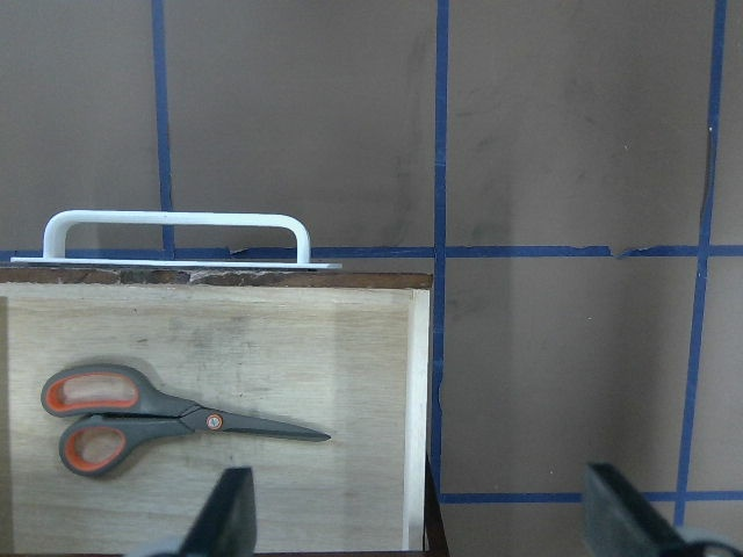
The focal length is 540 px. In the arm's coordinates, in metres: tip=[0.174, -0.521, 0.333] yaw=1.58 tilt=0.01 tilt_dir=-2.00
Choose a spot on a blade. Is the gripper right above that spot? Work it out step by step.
Blade: at (207, 418)
Where the gripper would land: (395, 334)
Offset right in the image ≈ -0.131 m
Offset up in the image ≈ -0.054 m
Image right, in the arm's axes = (cos(yaw), sin(yaw)) = (cos(1.58), sin(1.58)) = (-0.009, 1.000)
Image up, in the arm's axes = (-sin(yaw), cos(yaw)) = (-1.000, -0.009)
Move = offset right · image right + offset up · image up = -0.131 · (-0.009, 1.000) + (-0.054) · (-1.000, -0.009) = (0.055, -0.131) m
New position = tip + move = (0.174, -0.521) + (0.055, -0.131) = (0.229, -0.652) m
Distance to move = √(0.055² + (-0.131)²) = 0.142 m
Lined up (within 0.02 m)? 0.142 ≥ 0.02, so no
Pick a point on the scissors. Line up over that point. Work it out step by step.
Scissors: at (124, 412)
Where the gripper would land: (395, 334)
Offset right in the image ≈ -0.186 m
Offset up in the image ≈ -0.049 m
Image right, in the arm's axes = (cos(yaw), sin(yaw)) = (cos(1.58), sin(1.58)) = (-0.009, 1.000)
Image up, in the arm's axes = (-sin(yaw), cos(yaw)) = (-1.000, -0.009)
Move = offset right · image right + offset up · image up = -0.186 · (-0.009, 1.000) + (-0.049) · (-1.000, -0.009) = (0.051, -0.186) m
New position = tip + move = (0.174, -0.521) + (0.051, -0.186) = (0.225, -0.707) m
Distance to move = √(0.051² + (-0.186)²) = 0.193 m
Lined up before moving (within 0.02 m)? 0.193 ≥ 0.02, so no
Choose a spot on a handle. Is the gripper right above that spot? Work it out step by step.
Handle: at (107, 388)
Where the gripper would land: (395, 334)
Offset right in the image ≈ -0.199 m
Offset up in the image ≈ -0.032 m
Image right, in the arm's axes = (cos(yaw), sin(yaw)) = (cos(1.58), sin(1.58)) = (-0.009, 1.000)
Image up, in the arm's axes = (-sin(yaw), cos(yaw)) = (-1.000, -0.009)
Move = offset right · image right + offset up · image up = -0.199 · (-0.009, 1.000) + (-0.032) · (-1.000, -0.009) = (0.034, -0.199) m
New position = tip + move = (0.174, -0.521) + (0.034, -0.199) = (0.208, -0.720) m
Distance to move = √(0.034² + (-0.199)²) = 0.202 m
Lined up (within 0.02 m)? 0.202 ≥ 0.02, so no
